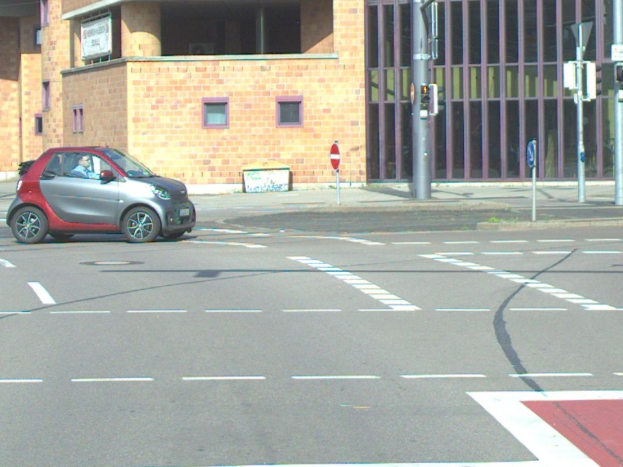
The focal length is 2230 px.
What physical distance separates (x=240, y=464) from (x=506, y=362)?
532 cm

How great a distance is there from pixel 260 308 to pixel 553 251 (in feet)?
33.0

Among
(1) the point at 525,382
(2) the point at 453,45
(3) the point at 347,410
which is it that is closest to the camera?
(3) the point at 347,410

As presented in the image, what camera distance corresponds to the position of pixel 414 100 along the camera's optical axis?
72081 mm

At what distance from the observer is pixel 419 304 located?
21.0 m

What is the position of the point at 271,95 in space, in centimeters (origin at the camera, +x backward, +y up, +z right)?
(-7220, 444, -132)

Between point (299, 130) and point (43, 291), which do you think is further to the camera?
point (299, 130)

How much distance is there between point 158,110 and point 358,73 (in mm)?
6631

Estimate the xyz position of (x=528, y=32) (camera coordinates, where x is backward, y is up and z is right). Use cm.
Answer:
(-7024, 632, 684)

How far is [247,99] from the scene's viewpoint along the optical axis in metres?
72.2

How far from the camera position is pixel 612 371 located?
1501 centimetres

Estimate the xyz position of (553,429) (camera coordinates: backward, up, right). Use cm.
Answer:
(-1183, -103, 128)

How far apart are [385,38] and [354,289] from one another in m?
49.9

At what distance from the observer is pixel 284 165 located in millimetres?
70978

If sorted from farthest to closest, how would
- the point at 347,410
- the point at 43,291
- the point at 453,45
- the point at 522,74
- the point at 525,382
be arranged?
1. the point at 522,74
2. the point at 453,45
3. the point at 43,291
4. the point at 525,382
5. the point at 347,410

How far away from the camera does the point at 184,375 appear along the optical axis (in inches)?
565

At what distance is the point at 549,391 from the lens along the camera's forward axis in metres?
13.7

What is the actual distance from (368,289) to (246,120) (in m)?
49.3

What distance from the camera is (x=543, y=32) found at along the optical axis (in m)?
75.7

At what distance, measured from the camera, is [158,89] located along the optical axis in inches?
2844

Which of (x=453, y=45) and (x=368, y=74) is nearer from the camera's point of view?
(x=453, y=45)

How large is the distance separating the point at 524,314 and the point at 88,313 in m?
3.92

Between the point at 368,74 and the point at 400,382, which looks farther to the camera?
the point at 368,74
